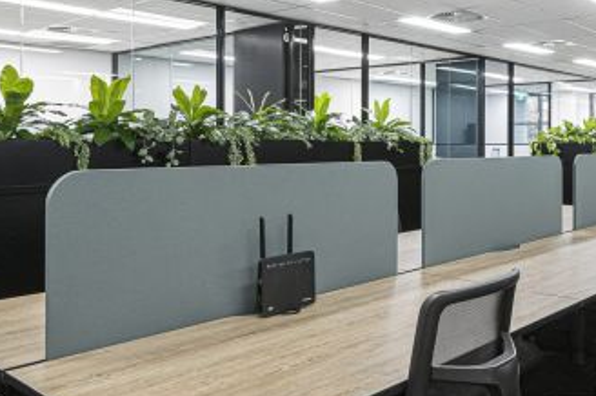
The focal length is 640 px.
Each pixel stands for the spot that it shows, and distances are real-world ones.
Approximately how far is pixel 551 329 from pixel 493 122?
24.7 ft

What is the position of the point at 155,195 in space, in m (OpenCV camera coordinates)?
(-0.33, -0.01, 1.58)

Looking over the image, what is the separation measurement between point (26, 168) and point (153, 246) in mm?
1554

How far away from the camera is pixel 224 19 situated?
615 centimetres

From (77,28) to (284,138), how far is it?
14.4ft

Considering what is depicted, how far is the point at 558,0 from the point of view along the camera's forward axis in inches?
206

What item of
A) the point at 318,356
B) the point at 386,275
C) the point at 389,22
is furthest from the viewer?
the point at 389,22

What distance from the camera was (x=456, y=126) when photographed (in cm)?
903

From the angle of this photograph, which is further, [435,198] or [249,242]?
[435,198]

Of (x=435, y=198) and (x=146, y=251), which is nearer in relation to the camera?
(x=146, y=251)

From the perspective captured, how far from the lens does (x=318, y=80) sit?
944cm

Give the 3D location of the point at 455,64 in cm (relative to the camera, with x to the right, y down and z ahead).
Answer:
(225, -191, 876)

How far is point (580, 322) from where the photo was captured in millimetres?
2145

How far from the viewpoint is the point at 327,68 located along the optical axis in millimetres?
8966

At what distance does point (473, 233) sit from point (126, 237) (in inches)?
56.7

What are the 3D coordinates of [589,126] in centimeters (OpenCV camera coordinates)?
(243, -60, 502)

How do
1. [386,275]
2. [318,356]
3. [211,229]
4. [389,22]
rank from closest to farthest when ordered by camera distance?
[318,356] → [211,229] → [386,275] → [389,22]

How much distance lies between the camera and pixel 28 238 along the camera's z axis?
9.82 feet

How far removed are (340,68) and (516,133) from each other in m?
3.15

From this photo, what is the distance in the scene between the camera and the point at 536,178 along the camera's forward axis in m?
2.80

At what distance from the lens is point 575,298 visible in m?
1.86

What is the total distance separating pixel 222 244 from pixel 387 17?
499 centimetres

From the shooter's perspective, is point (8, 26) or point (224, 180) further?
point (8, 26)
